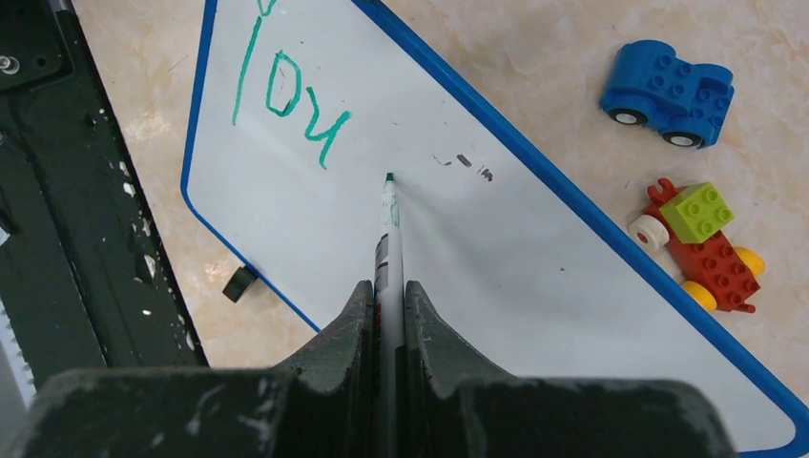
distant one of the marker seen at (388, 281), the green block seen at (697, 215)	The green block
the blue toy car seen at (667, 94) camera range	30 cm
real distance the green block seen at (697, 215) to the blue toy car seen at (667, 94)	9 cm
